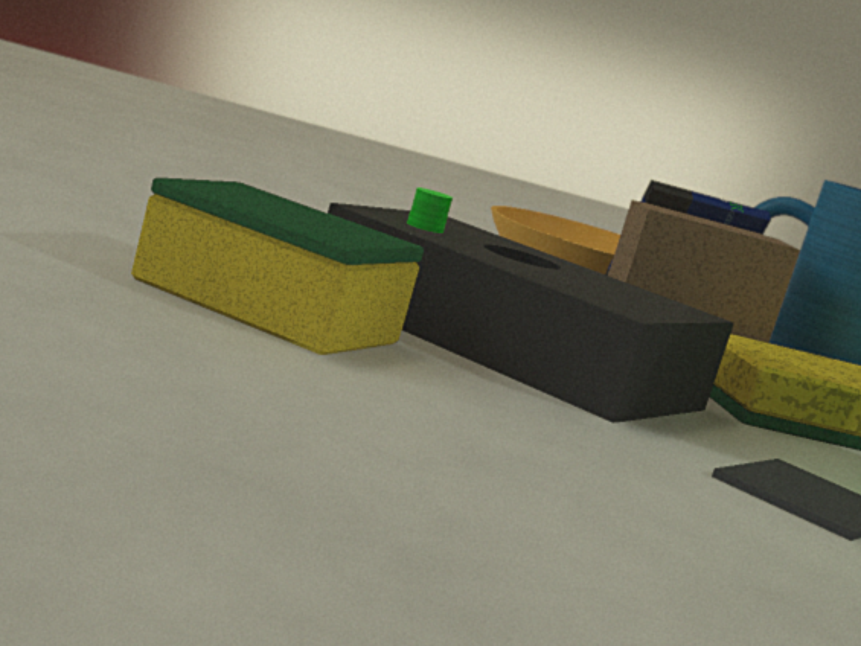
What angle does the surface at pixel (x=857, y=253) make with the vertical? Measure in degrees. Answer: Roughly 0 deg
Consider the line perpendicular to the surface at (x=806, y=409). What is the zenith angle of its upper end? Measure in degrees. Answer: Roughly 90 deg
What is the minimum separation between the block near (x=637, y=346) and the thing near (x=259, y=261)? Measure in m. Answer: Roughly 0.024m
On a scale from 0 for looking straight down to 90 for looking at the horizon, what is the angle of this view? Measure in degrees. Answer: Roughly 79 deg
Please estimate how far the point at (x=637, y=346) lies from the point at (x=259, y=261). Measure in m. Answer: Roughly 0.143m
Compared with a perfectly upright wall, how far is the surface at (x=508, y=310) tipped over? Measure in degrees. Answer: Roughly 0 deg
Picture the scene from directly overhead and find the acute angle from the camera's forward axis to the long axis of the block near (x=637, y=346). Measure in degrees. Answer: Roughly 57 deg
